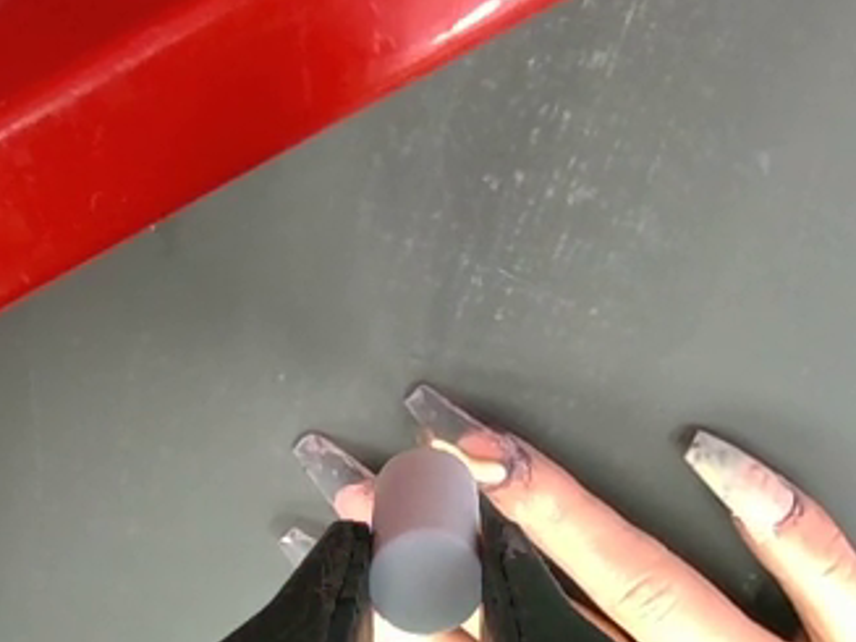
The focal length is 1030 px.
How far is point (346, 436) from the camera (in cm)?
18.9
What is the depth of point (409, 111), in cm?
16.0
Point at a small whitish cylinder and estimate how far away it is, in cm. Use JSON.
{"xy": [425, 567], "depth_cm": 13.5}
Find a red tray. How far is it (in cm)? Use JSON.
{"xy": [66, 69], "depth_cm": 7.5}
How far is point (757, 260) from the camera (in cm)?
18.8
